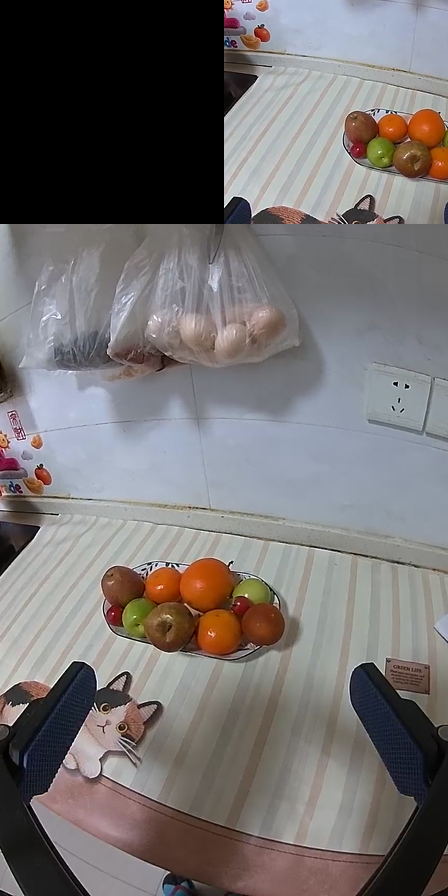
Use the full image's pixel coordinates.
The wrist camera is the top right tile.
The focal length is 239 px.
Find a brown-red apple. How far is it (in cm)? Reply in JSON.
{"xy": [411, 159], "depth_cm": 38.2}
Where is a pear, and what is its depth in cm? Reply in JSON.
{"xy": [361, 127], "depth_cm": 44.5}
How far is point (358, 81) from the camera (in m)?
0.648
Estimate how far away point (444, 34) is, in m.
0.482
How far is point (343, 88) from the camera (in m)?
0.629
